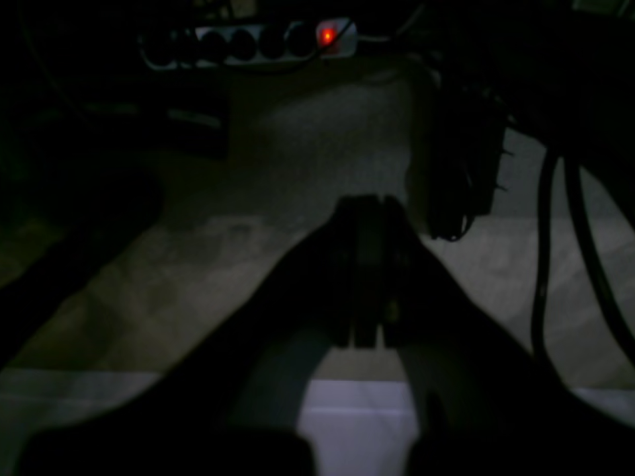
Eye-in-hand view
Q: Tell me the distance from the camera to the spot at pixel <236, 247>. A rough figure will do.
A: 884 mm from the camera.
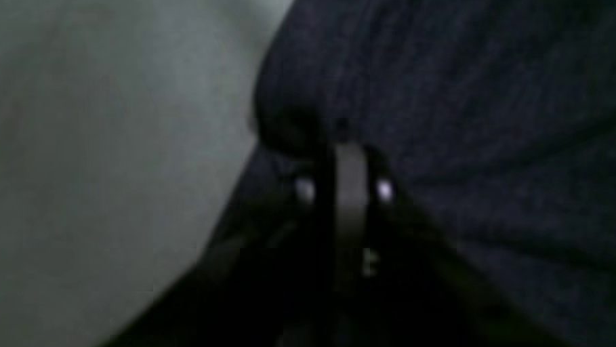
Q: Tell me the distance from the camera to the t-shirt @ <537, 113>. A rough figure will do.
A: 111 mm from the camera.
